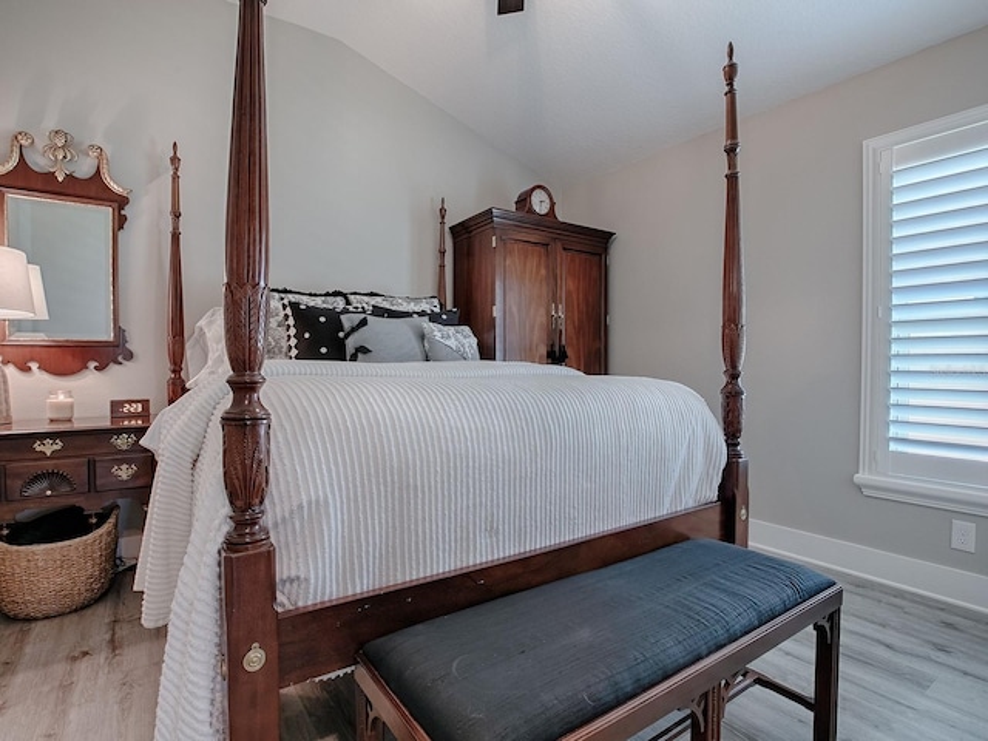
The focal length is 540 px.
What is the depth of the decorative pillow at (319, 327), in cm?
252.0
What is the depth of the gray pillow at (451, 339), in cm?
276.8
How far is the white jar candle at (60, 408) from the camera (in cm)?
238.7
